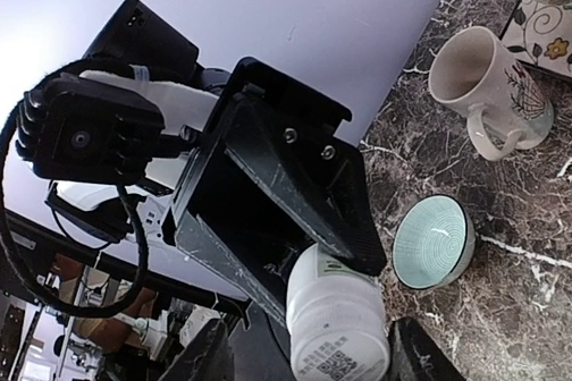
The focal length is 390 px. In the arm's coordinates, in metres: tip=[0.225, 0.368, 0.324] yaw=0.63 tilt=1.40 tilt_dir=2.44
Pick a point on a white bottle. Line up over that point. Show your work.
White bottle: at (326, 343)
Where the gripper would land: (311, 336)
Gap right in the image: about 0.003 m
Gap up in the image: about -0.002 m
Image right, in the arm's axes = (cos(yaw), sin(yaw)) = (cos(0.63), sin(0.63)) = (0.808, 0.589)
Image up, in the arm's axes = (-sin(yaw), cos(yaw)) = (-0.589, 0.808)
Move = gap right * image right + gap up * image up = 0.003 * (0.808, 0.589) + (-0.002) * (-0.589, 0.808) = (0.004, 0.000) m
New position = tip + move = (0.225, 0.368) + (0.004, 0.000) = (0.229, 0.368) m
Length of the move = sqrt(0.004^2 + 0.000^2) = 0.004 m
Lined up to begin with (within 0.02 m)? 0.004 < 0.02, so yes
